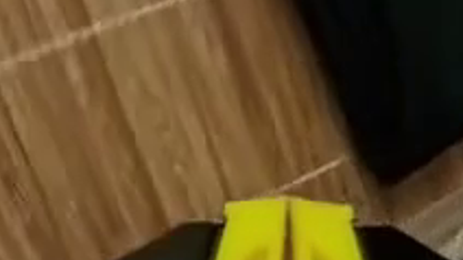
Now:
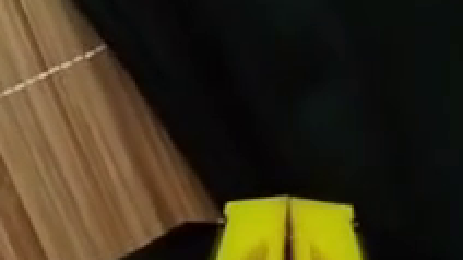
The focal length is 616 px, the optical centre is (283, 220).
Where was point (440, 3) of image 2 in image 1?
out of view
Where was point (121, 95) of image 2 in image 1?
out of view
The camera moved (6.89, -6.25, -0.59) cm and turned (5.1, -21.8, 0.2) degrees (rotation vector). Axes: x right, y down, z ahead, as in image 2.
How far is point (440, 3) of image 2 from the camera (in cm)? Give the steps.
Match in image 1: out of view, so can't triangulate
Depth ≈ 15.6 cm
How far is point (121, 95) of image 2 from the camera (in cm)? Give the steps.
Match in image 1: out of view, so can't triangulate
Depth ≈ 16.1 cm
